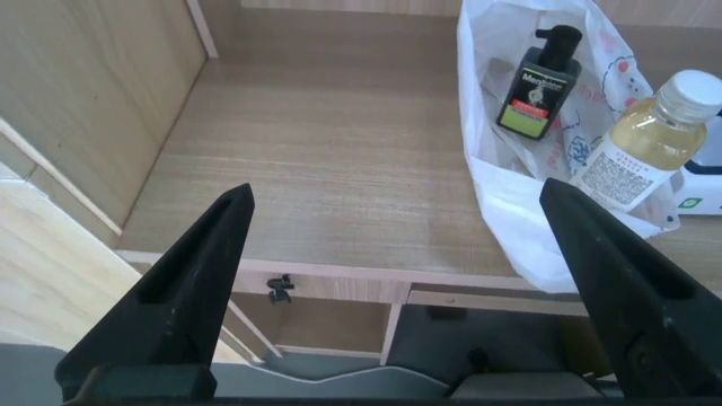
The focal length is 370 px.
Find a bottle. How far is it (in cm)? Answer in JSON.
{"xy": [656, 137], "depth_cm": 28.4}
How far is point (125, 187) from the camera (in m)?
0.393
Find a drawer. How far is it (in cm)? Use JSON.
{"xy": [314, 287], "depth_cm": 46.4}
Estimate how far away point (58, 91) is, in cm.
30.4
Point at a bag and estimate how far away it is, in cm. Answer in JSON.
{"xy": [512, 187], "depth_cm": 30.6}
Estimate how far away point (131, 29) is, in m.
0.387
